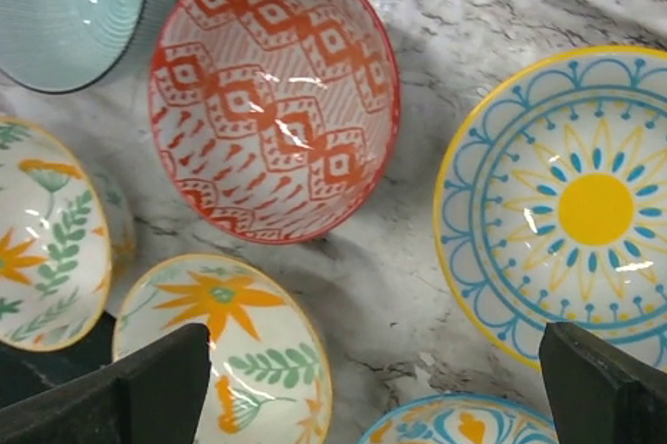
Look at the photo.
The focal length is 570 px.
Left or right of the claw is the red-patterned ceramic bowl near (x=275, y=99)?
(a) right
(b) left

b

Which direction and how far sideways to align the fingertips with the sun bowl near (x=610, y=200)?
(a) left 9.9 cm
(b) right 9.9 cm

b

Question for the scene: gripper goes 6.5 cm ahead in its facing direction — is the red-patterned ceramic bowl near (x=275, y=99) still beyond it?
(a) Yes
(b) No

a

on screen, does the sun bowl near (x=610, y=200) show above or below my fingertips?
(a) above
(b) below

a

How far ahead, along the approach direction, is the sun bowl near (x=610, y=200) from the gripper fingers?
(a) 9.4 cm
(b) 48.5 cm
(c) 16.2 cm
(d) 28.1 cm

a

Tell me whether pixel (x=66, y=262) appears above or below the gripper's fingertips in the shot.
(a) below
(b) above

b

